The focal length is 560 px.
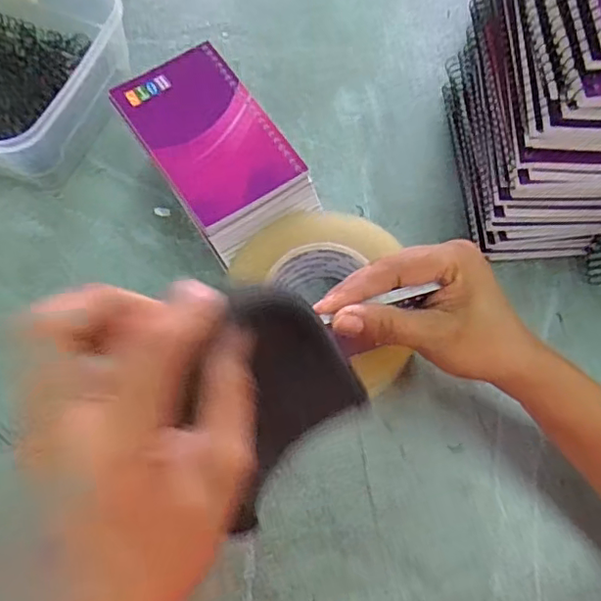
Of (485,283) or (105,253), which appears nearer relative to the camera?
(485,283)

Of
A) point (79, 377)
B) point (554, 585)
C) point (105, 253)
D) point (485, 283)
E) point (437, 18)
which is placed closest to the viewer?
point (79, 377)

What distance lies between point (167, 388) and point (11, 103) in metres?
0.41

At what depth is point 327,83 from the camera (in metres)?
0.50

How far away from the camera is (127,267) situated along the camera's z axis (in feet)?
1.46

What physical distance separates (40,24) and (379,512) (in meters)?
0.49

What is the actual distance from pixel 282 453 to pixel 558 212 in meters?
0.25

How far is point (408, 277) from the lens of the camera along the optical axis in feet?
0.91

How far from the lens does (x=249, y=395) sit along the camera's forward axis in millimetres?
215

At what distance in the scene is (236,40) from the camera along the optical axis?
524 millimetres

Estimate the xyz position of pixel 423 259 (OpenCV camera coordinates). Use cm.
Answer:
(6.2, -1.9, 27.5)

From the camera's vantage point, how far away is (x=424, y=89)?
494 millimetres

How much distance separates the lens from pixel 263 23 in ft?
1.76

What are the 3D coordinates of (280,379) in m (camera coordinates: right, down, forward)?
(-0.007, 0.036, 0.249)

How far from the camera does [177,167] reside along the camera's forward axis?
38.8cm

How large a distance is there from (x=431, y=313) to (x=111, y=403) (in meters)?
0.16

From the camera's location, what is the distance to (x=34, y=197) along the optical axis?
0.47m

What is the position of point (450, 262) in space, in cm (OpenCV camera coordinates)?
(7.6, -1.8, 27.4)

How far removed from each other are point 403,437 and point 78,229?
29.4 cm

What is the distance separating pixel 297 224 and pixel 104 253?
6.28 inches

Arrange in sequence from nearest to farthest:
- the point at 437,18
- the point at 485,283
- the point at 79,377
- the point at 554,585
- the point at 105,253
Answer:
the point at 79,377 → the point at 485,283 → the point at 554,585 → the point at 105,253 → the point at 437,18

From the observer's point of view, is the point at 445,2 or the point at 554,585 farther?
the point at 445,2
